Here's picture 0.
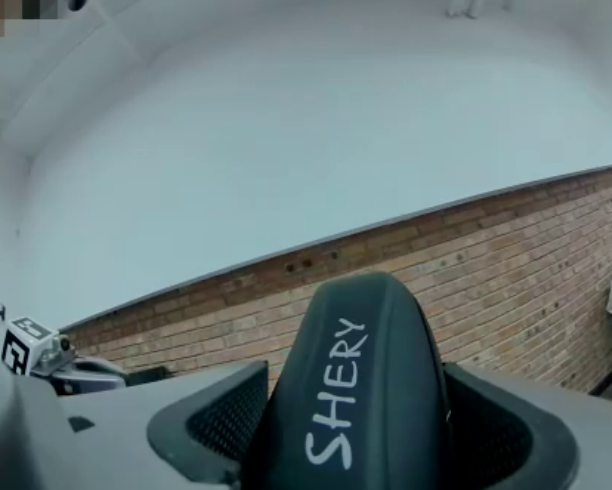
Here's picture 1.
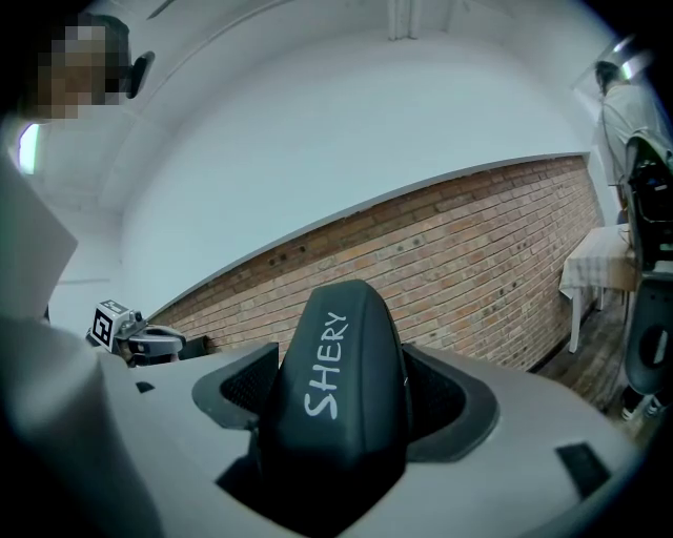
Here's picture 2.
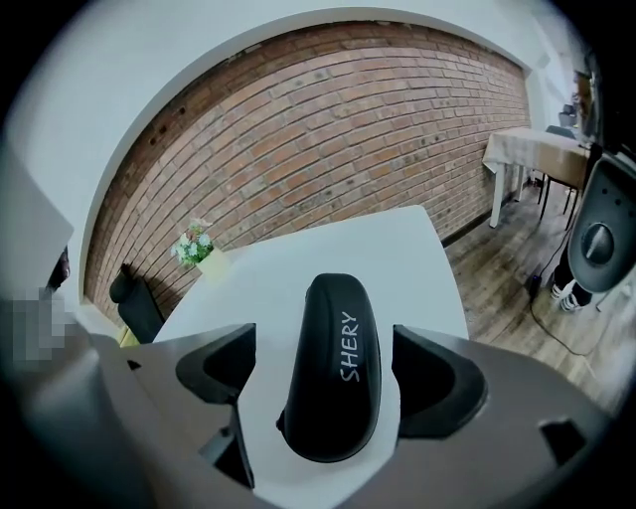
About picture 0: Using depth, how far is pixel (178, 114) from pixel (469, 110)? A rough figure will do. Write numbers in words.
One hundred forty-five centimetres.
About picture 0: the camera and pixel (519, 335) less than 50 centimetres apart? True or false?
False.
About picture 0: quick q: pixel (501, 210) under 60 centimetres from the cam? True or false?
False.
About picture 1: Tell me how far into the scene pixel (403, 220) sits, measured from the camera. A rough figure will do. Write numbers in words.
Seventy-one centimetres.
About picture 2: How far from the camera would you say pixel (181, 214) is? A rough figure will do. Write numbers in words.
Fifty-six centimetres.
